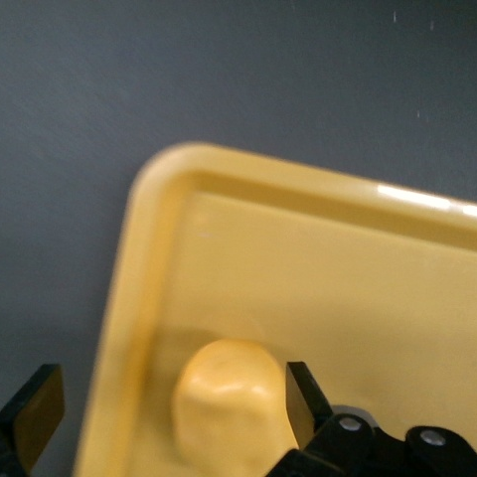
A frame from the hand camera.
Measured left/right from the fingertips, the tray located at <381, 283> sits 12.2 cm to the right.
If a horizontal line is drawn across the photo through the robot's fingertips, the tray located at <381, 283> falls above it.
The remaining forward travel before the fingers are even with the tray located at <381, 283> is 7.5 cm.
